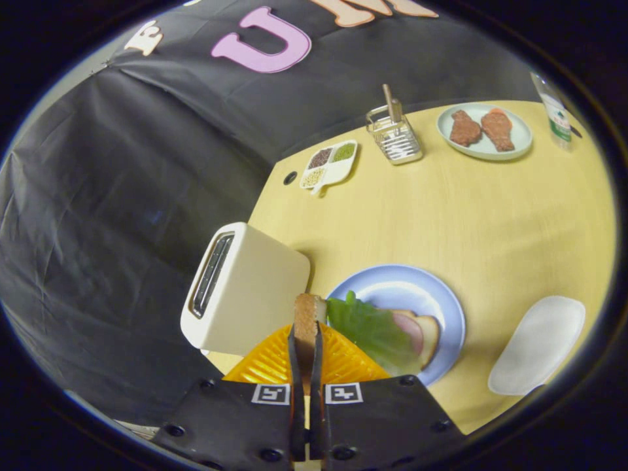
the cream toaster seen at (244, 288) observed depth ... 0.27 m
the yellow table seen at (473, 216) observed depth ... 0.24 m
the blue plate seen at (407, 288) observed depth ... 0.24 m
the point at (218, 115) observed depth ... 0.67 m
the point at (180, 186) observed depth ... 0.67 m
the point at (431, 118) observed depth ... 0.39 m
